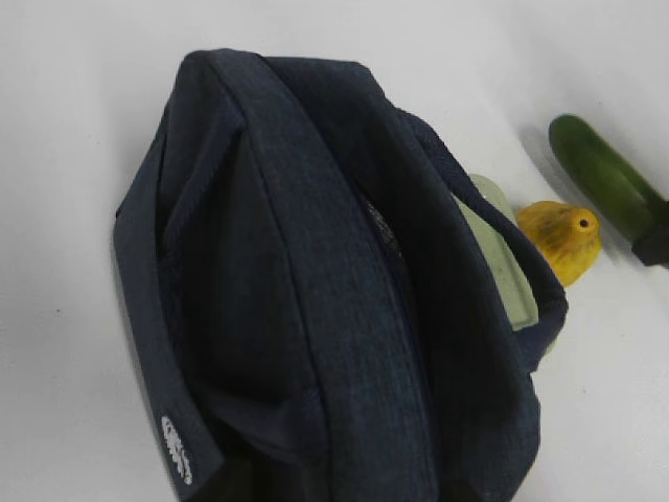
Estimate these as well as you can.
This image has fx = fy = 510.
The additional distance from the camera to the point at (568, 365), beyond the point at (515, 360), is 0.22 m.
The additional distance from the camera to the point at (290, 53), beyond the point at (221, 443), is 0.23 m.
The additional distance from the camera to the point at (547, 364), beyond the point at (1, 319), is 0.10 m.
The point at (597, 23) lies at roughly 0.63 m from the camera.
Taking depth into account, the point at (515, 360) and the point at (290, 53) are 0.37 m apart.
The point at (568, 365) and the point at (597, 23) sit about 0.43 m from each other.
